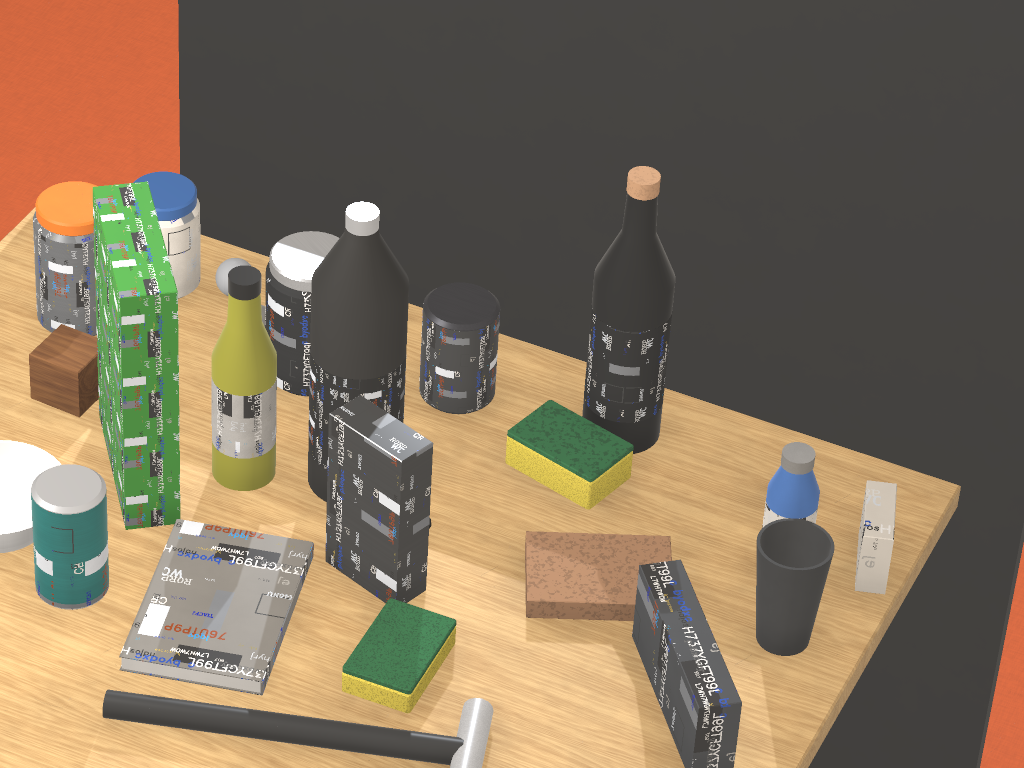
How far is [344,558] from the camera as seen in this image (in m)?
3.12

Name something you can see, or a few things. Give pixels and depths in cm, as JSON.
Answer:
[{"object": "jar", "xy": [65, 257], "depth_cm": 331.3}, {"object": "sponge", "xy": [569, 454], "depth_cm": 322.1}]

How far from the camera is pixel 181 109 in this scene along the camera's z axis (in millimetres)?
3827

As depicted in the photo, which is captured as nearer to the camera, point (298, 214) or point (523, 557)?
point (523, 557)

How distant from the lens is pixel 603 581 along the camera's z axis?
3.11 metres

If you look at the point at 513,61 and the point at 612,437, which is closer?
the point at 612,437

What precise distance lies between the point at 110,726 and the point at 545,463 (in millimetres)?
509

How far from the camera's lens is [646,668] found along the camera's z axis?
10.016 ft

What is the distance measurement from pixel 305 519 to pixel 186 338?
294 mm

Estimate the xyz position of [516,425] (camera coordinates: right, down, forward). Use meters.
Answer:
(0.004, 0.039, 3.250)

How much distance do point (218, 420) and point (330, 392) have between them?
4.72 inches

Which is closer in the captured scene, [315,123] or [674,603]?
[674,603]

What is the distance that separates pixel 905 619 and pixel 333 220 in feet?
2.53

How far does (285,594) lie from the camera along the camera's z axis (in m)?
3.08

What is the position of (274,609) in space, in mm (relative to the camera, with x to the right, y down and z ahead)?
(-212, 201, 3069)

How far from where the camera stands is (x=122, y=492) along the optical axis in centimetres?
315.8

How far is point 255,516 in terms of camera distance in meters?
3.19

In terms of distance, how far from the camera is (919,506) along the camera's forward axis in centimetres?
325.2
